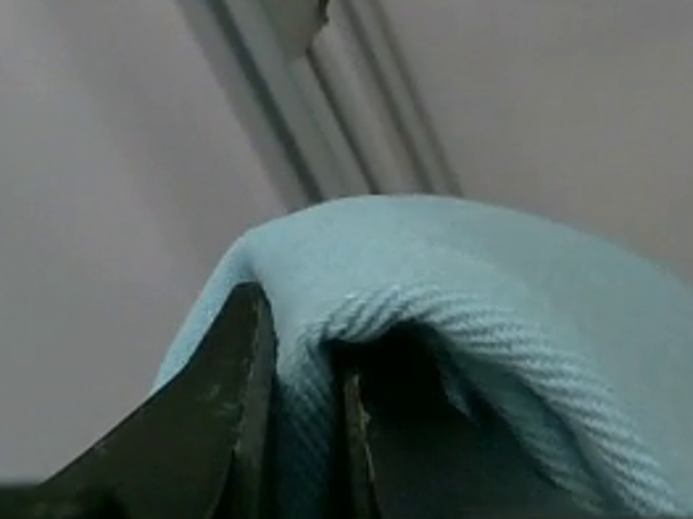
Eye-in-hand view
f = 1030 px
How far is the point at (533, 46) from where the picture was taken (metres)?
0.752
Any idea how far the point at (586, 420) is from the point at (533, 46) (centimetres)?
67.4
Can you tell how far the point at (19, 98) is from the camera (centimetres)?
43.7
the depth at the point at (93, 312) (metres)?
0.462
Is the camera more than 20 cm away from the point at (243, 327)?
No
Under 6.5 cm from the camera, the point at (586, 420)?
No
